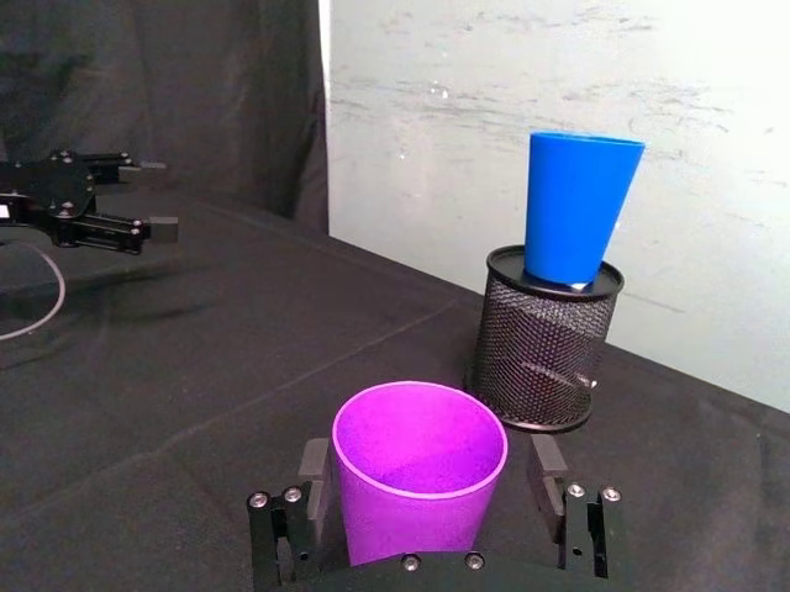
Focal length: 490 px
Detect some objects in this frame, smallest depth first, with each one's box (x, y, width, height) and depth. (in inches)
- blue cup: [525, 132, 119, 153]; 10.2 in
- black mesh pencil holder: [465, 247, 158, 186]; 11.3 in

